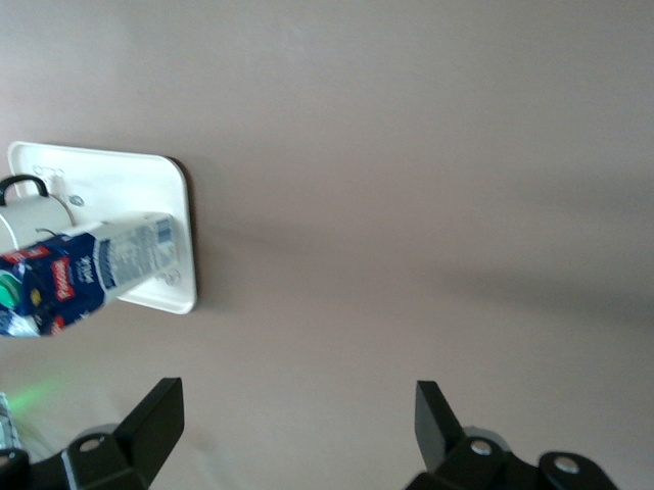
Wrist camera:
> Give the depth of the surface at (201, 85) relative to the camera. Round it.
0.44 m
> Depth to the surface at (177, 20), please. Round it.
0.42 m
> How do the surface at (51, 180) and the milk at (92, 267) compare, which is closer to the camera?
the milk at (92, 267)
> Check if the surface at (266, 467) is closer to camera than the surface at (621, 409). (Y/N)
N
